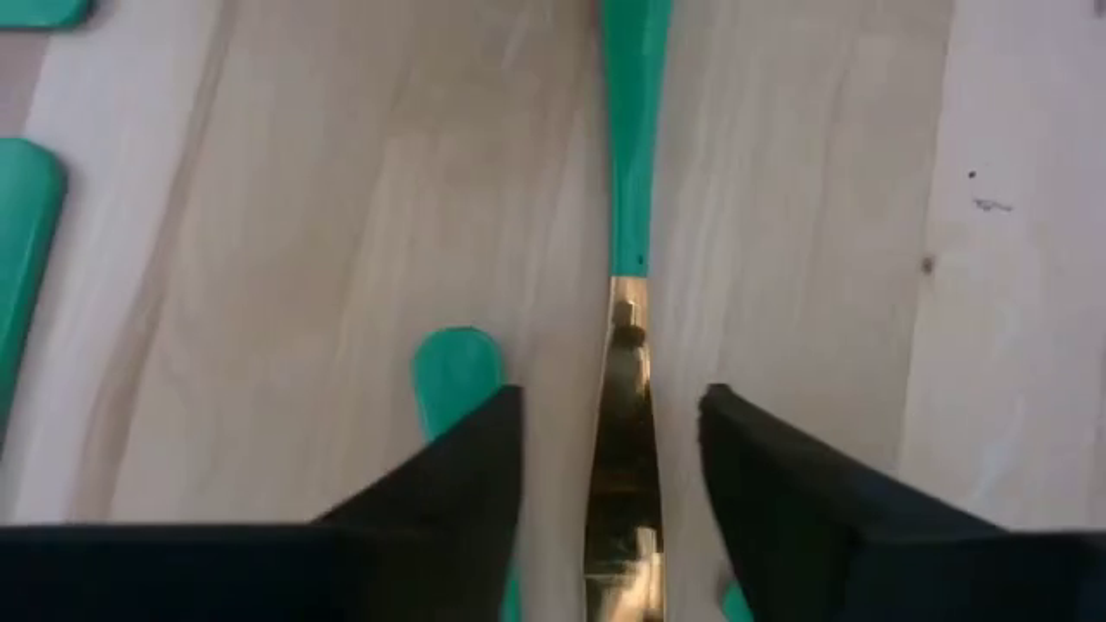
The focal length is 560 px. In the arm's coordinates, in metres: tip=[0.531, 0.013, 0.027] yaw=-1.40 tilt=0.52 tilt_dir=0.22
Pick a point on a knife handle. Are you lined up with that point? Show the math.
Knife handle: pixel (631, 28)
Going straight down, the gripper lands at: (600, 408)
Error right in the image ≈ 0.009 m
Error up in the image ≈ 0.097 m
Image right, in the arm's axes = (cos(yaw), sin(yaw)) = (cos(-1.40), sin(-1.40)) = (0.170, -0.985)
Image up, in the arm's axes = (-sin(yaw), cos(yaw)) = (0.985, 0.170)
Move = error right · image right + error up · image up = 0.009 · (0.170, -0.985) + 0.097 · (0.985, 0.170) = (0.097, 0.008) m
Target = tip + move = (0.531, 0.013) + (0.097, 0.008) = (0.628, 0.021) m
Distance to move = √(0.097² + 0.008²) = 0.097 m
Lined up (within 0.02 m)? 0.097 ≥ 0.02, so no
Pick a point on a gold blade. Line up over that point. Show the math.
Gold blade: pixel (624, 543)
Going straight down, the gripper lands at: (600, 408)
Error right in the image ≈ 0.005 m
Error up in the image ≈ -0.031 m
Image right, in the arm's axes = (cos(yaw), sin(yaw)) = (cos(-1.40), sin(-1.40)) = (0.170, -0.985)
Image up, in the arm's axes = (-sin(yaw), cos(yaw)) = (0.985, 0.170)
Move = error right · image right + error up · image up = 0.005 · (0.170, -0.985) + (-0.031) · (0.985, 0.170) = (-0.030, -0.010) m
Target = tip + move = (0.531, 0.013) + (-0.030, -0.010) = (0.501, 0.003) m
Distance to move = √((-0.030)² + (-0.010)²) = 0.032 m
Lined up already (within 0.02 m)? 0.032 ≥ 0.02, so no
